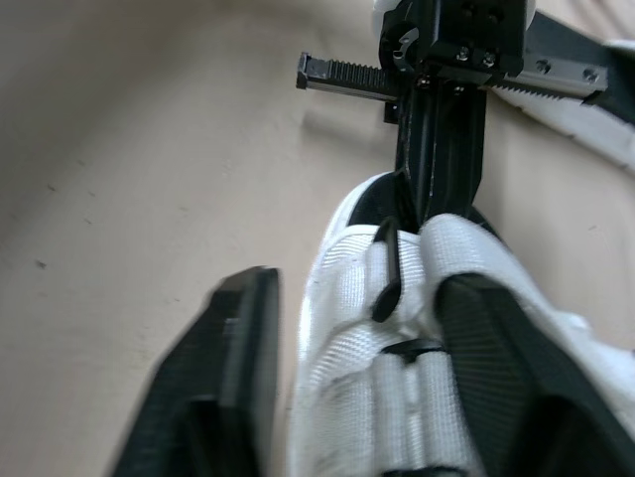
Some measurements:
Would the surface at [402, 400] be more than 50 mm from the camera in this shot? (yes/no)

yes

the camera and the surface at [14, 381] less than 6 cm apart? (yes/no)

no

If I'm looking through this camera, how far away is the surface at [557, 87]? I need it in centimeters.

14.4 cm

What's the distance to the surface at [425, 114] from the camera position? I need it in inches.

6.2 in

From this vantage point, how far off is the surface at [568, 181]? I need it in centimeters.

22.7 cm

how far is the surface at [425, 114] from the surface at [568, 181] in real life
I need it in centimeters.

12.6 cm

